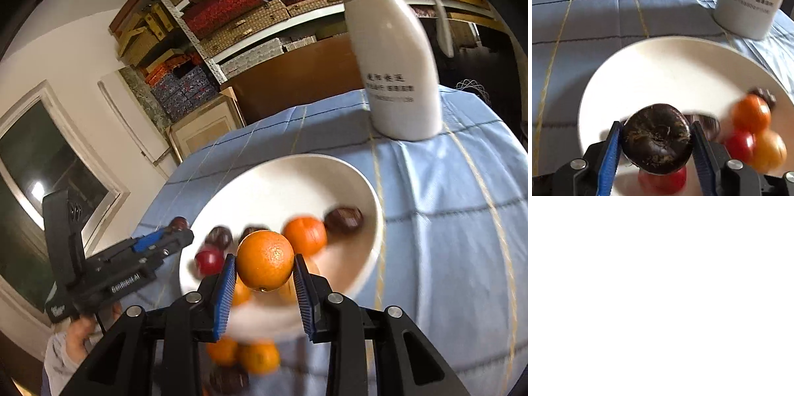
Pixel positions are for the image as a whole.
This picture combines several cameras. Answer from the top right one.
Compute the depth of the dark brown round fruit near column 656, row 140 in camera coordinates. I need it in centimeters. Around 10.6 centimeters
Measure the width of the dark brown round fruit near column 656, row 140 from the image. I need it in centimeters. Around 3.9 centimeters
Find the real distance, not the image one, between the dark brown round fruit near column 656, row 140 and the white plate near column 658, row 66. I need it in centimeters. Around 17.2 centimeters
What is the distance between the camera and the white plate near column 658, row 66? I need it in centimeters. Around 27.0 centimeters
